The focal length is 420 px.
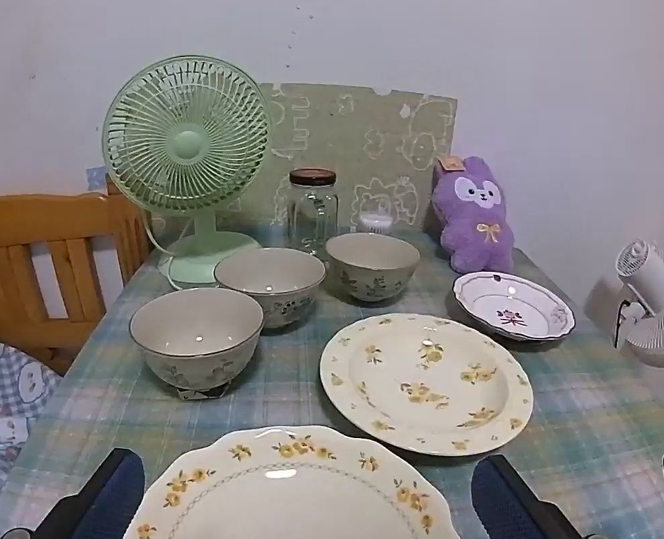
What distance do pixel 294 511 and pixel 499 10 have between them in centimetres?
84.3

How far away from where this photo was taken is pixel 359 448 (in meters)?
0.286

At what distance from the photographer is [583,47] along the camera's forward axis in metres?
0.657

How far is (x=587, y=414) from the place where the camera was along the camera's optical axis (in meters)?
0.370

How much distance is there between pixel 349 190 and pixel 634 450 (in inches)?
24.44

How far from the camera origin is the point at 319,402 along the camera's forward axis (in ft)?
1.237

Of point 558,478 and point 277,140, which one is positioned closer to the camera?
point 558,478

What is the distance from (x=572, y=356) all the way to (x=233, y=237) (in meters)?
0.561

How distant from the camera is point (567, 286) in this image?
887 mm

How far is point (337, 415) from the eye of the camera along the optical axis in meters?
0.362

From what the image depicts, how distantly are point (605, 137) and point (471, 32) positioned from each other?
0.376 metres

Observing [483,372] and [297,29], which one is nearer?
[483,372]

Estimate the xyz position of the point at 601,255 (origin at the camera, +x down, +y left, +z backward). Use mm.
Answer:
(-60, -655, -856)

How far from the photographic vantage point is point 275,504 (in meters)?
0.259

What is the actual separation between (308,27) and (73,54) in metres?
0.435

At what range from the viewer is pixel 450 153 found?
74.6cm

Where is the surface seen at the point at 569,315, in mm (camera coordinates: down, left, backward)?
(51, -327, -501)

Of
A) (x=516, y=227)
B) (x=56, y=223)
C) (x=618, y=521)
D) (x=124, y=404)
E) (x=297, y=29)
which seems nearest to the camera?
(x=618, y=521)

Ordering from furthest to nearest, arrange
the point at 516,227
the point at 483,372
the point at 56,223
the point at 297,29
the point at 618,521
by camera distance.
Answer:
1. the point at 516,227
2. the point at 56,223
3. the point at 297,29
4. the point at 483,372
5. the point at 618,521

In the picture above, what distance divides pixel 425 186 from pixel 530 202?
23.9 cm

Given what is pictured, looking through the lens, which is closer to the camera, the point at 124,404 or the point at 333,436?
the point at 333,436

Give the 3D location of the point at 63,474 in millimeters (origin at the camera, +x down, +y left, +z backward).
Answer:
(164, 227, -263)

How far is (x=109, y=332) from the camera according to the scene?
1.510ft
